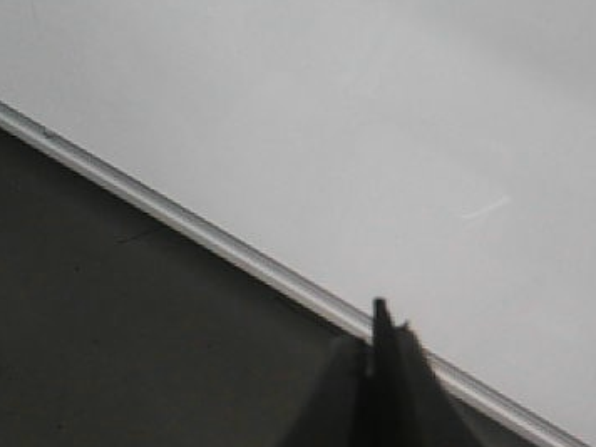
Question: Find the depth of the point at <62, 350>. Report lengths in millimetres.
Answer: 1213 millimetres

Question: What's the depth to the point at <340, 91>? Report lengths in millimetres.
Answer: 422 millimetres

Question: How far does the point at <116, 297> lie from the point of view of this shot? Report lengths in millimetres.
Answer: 1243 millimetres

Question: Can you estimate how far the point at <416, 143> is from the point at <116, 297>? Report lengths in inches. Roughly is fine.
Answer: 35 inches

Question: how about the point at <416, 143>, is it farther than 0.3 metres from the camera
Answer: yes

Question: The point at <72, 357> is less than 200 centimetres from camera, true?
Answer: yes

